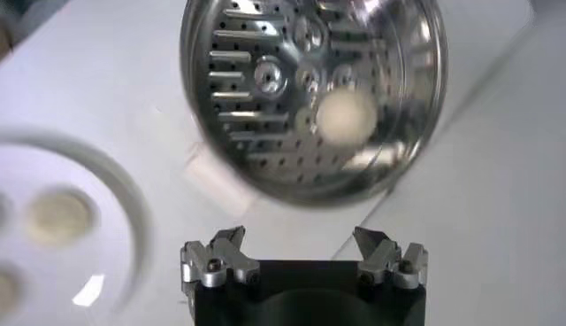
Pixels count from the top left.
Which has the lower depth value, the point at (308, 277) or the point at (41, 83)?
(1) the point at (41, 83)
(2) the point at (308, 277)
-> 2
Estimate the camera's range to the point at (486, 119).
(1) 0.255 m
(2) 0.161 m
(3) 0.404 m
(4) 0.640 m
-> 4
Compute the depth of the point at (45, 24) in camera coordinates.
(1) 0.411 m
(2) 1.718 m
(3) 1.066 m
(4) 0.662 m
-> 1
